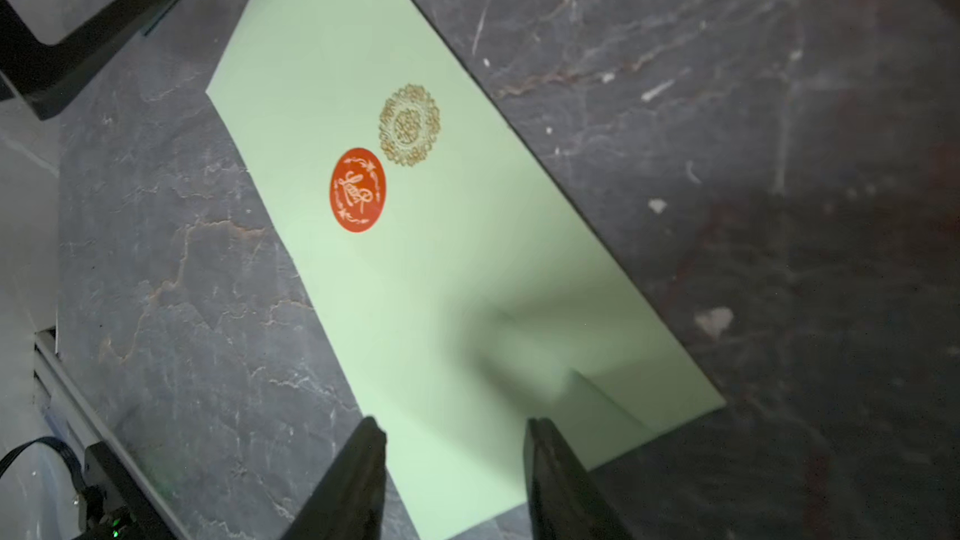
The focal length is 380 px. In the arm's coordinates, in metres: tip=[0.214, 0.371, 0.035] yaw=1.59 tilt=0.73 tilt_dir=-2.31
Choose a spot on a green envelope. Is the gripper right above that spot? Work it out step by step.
Green envelope: pixel (465, 277)
Spot straight below the gripper: (502, 400)
Offset right in the picture ≈ -0.012 m
Offset up in the picture ≈ 0.034 m
Picture right, in the arm's axes = (cos(yaw), sin(yaw)) = (cos(1.59), sin(1.59)) = (-0.019, 1.000)
Picture up, in the arm's axes = (-sin(yaw), cos(yaw)) = (-1.000, -0.019)
Move = offset right × picture right + offset up × picture up = -0.012 × (-0.019, 1.000) + 0.034 × (-1.000, -0.019) = (-0.034, -0.013) m
New position = tip + move = (0.214, 0.371) + (-0.034, -0.013) = (0.180, 0.358) m
Distance to move = √((-0.034)² + (-0.013)²) = 0.036 m
Lined up (within 0.02 m)? 0.036 ≥ 0.02, so no
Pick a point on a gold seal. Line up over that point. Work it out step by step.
Gold seal: pixel (410, 125)
Spot straight below the gripper: (502, 400)
Offset right in the picture ≈ -0.034 m
Offset up in the picture ≈ 0.082 m
Picture right, in the arm's axes = (cos(yaw), sin(yaw)) = (cos(1.59), sin(1.59)) = (-0.019, 1.000)
Picture up, in the arm's axes = (-sin(yaw), cos(yaw)) = (-1.000, -0.019)
Move = offset right × picture right + offset up × picture up = -0.034 × (-0.019, 1.000) + 0.082 × (-1.000, -0.019) = (-0.081, -0.036) m
New position = tip + move = (0.214, 0.371) + (-0.081, -0.036) = (0.133, 0.335) m
Distance to move = √((-0.081)² + (-0.036)²) = 0.089 m
Lined up to begin with (within 0.02 m)? 0.089 ≥ 0.02, so no
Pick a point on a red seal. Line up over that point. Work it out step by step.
Red seal: pixel (357, 190)
Spot straight below the gripper: (502, 400)
Offset right in the picture ≈ -0.061 m
Offset up in the picture ≈ 0.061 m
Picture right, in the arm's axes = (cos(yaw), sin(yaw)) = (cos(1.59), sin(1.59)) = (-0.019, 1.000)
Picture up, in the arm's axes = (-sin(yaw), cos(yaw)) = (-1.000, -0.019)
Move = offset right × picture right + offset up × picture up = -0.061 × (-0.019, 1.000) + 0.061 × (-1.000, -0.019) = (-0.060, -0.062) m
New position = tip + move = (0.214, 0.371) + (-0.060, -0.062) = (0.154, 0.309) m
Distance to move = √((-0.060)² + (-0.062)²) = 0.086 m
Lined up to begin with (within 0.02 m)? 0.086 ≥ 0.02, so no
